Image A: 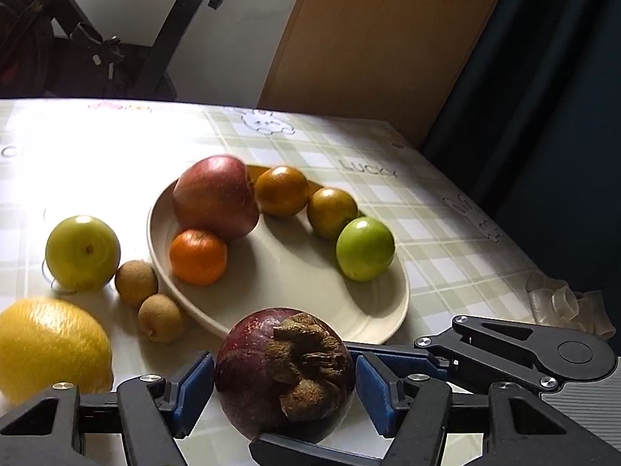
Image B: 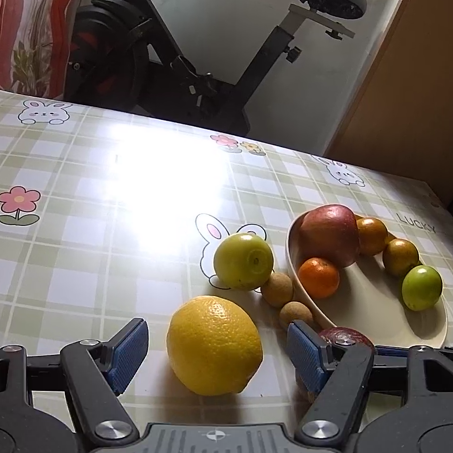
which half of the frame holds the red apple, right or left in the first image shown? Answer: Left
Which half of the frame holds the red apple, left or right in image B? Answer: Right
